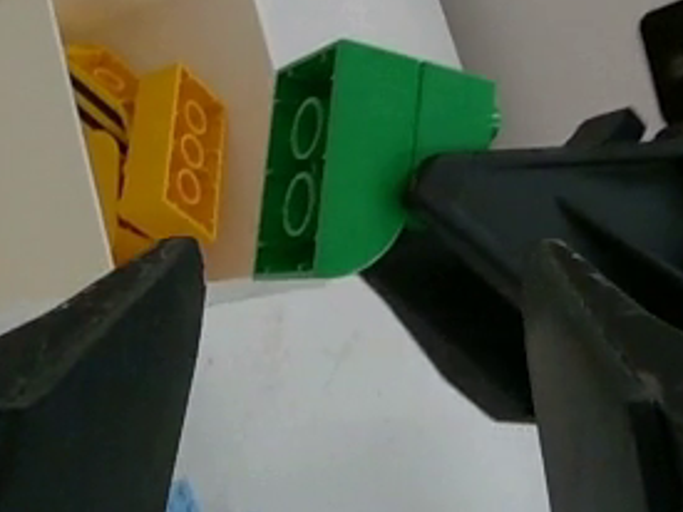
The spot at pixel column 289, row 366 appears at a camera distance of 48.8 cm.
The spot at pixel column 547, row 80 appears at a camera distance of 82.3 cm.
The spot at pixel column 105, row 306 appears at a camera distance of 11.5 cm.
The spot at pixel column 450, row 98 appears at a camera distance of 20.4 cm.
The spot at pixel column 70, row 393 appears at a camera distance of 9.5 cm.
